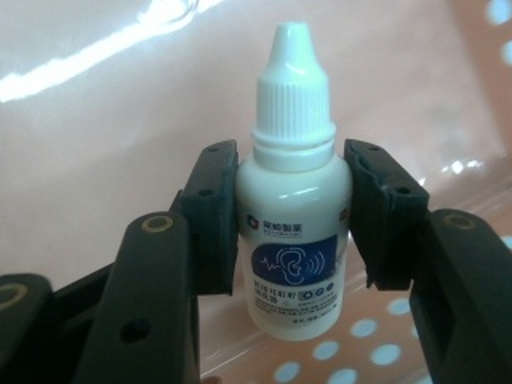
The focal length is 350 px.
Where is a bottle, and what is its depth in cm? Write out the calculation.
Location: (293, 178)
Edge pixels: (293, 23), (293, 340)
Size in the image = 340 - 23 = 317 px
Physical size ≈ 9.0 cm
Depth = focal length * physical size / size in the image = 350 * 9.0 / 317 = 9.9 cm
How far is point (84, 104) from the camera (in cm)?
12.1
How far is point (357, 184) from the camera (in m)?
0.10
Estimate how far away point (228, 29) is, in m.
0.12
